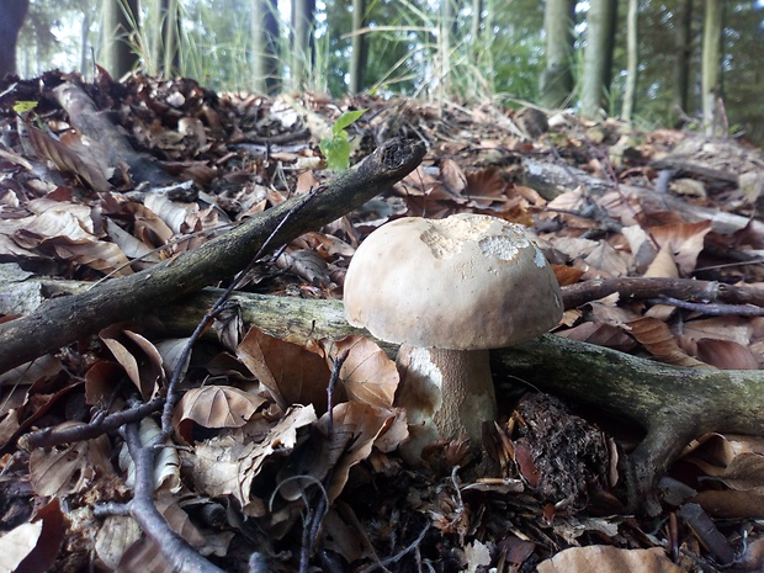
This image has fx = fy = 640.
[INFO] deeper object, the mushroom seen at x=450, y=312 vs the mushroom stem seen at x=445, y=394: The mushroom stem.
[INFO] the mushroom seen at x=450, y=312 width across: 9.6 cm.
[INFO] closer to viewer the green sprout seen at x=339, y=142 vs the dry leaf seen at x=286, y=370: The dry leaf.
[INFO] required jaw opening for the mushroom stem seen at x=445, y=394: 4.9 cm.
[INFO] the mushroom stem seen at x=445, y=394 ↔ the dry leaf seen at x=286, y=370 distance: 8.1 cm.
